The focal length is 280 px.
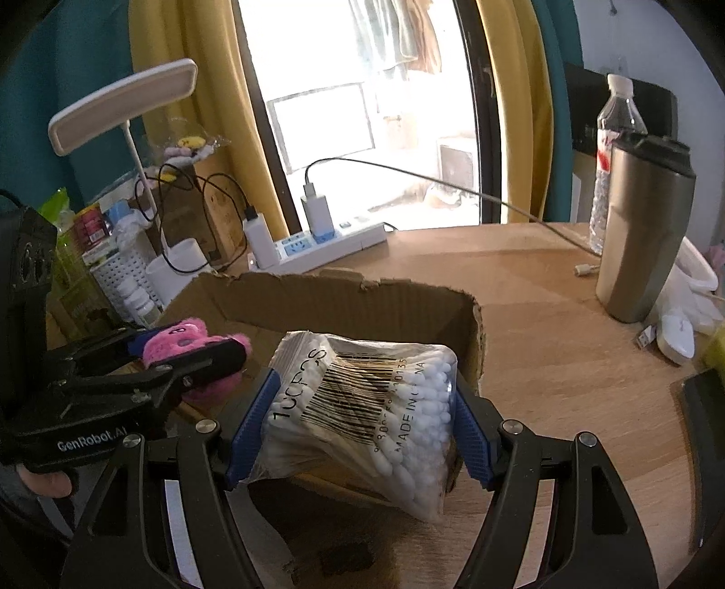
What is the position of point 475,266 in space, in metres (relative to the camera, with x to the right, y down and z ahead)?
(0.131, -0.034, 0.294)

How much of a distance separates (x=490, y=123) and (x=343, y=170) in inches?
51.56

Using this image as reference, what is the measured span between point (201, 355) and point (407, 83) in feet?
5.383

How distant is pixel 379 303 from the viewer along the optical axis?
19.2 centimetres

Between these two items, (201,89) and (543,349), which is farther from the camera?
(201,89)

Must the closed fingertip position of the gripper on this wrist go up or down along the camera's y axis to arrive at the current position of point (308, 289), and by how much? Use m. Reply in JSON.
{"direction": "up", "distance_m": 0.042}

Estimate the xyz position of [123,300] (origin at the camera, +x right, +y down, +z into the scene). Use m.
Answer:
(-0.343, 0.005, 0.300)

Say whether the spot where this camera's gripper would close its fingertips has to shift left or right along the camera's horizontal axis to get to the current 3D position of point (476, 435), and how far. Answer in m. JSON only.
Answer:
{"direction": "right", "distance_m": 0.035}

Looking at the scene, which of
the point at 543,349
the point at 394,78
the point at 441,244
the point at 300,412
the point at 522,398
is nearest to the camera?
the point at 300,412

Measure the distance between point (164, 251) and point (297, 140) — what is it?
1785mm

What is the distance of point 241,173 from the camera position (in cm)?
45.7

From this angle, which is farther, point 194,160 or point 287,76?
point 287,76

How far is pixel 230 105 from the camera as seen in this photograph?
371 mm

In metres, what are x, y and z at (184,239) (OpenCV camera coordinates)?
(-0.292, -0.095, 0.395)

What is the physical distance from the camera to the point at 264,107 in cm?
54.5

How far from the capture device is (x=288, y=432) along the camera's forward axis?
3.58 inches

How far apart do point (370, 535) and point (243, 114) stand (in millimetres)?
580

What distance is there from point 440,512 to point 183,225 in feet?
1.580

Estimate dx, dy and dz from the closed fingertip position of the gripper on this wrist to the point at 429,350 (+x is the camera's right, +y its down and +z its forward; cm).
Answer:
(2.7, -1.5, -2.2)

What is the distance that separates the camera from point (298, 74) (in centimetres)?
135.0

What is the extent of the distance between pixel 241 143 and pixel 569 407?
0.581 m

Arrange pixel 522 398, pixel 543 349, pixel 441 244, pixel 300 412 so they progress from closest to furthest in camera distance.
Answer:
1. pixel 300 412
2. pixel 522 398
3. pixel 543 349
4. pixel 441 244

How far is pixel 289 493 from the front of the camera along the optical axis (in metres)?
0.146

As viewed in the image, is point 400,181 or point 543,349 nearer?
point 543,349

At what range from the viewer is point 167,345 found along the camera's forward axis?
0.136m

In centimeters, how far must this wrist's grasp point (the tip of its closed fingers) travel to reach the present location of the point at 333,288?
8.6

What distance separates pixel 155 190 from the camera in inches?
12.76
